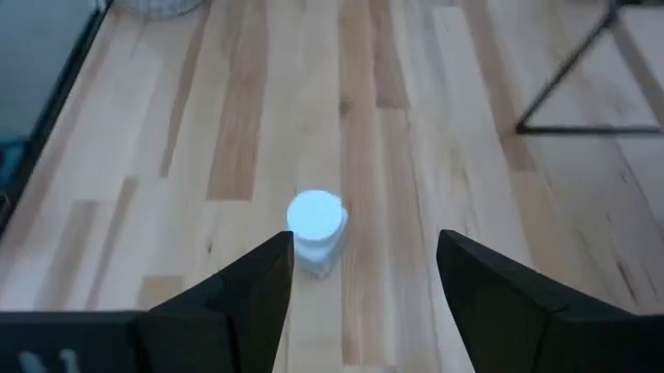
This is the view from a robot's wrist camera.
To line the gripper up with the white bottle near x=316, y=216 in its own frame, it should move 2.4 cm left and 4.5 cm down.
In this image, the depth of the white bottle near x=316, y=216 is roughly 23.6 cm.
